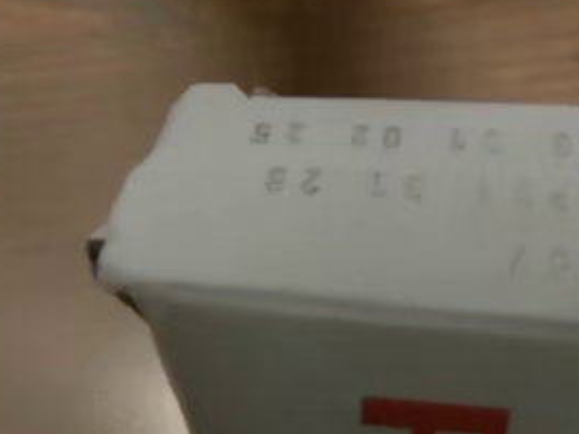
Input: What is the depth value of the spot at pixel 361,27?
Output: about 19 cm
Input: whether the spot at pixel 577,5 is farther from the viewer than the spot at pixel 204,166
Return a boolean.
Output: true
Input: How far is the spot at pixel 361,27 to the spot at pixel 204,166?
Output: about 15 cm
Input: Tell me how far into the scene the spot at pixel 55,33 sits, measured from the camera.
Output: about 19 cm
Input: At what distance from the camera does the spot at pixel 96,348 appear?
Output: about 21 cm
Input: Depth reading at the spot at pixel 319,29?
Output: about 19 cm
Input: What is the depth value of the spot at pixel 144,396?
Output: about 22 cm
